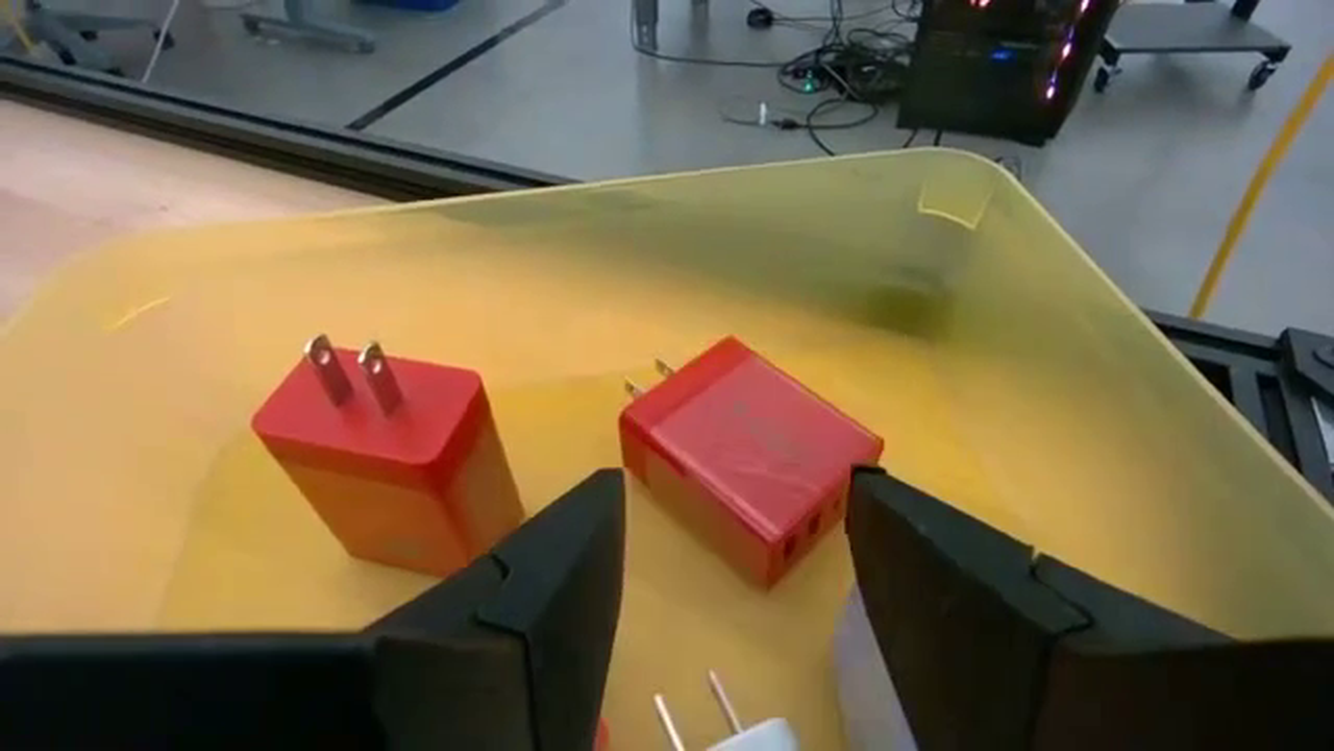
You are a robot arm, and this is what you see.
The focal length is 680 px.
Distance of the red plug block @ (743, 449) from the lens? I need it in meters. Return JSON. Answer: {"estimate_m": 0.172}
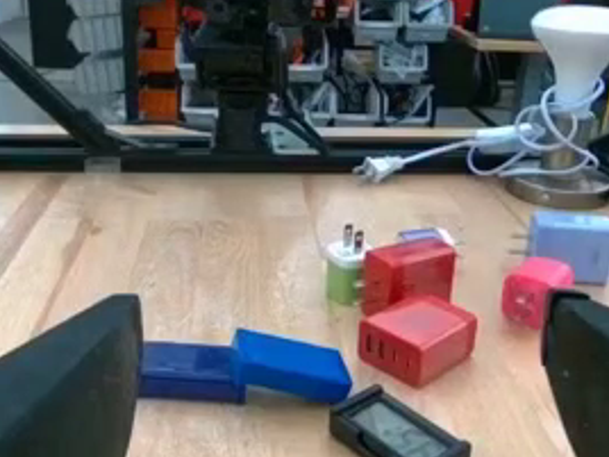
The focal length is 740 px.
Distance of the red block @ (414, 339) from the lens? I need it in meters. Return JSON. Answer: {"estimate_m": 0.407}
